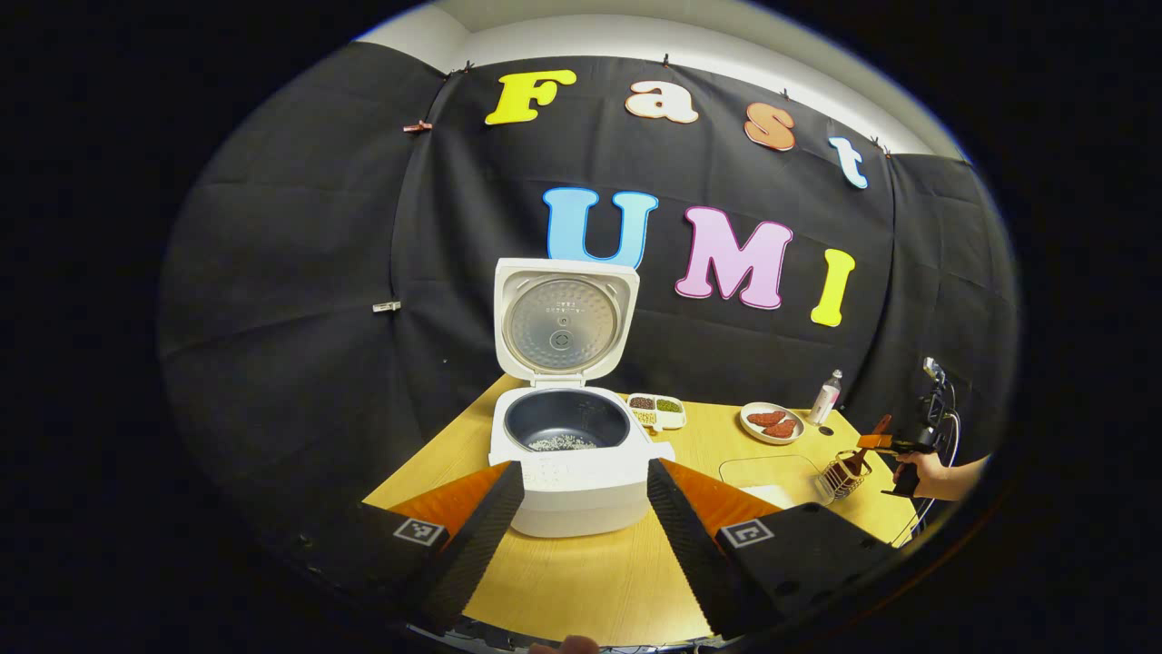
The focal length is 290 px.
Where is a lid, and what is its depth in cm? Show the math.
Location: (563, 310)
Opposite edges: (494, 319), (628, 326)
Size in pixels = sqrt((628 - 494)^2 + (326 - 319)^2) = 134 px
Real size ≈ 22.9 cm
Distance = focal length * real size / size in pixels = 290 * 22.9 / 134 = 49.6 cm
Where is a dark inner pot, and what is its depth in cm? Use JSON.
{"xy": [563, 419], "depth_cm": 55.3}
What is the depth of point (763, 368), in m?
0.815
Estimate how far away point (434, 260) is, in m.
0.840
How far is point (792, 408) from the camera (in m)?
0.843
